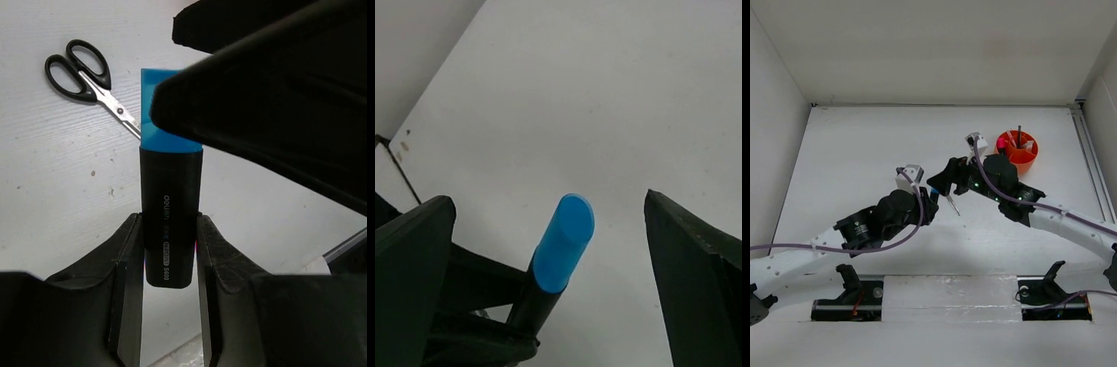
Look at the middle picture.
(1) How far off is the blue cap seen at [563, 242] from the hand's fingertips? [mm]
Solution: 18 mm away.
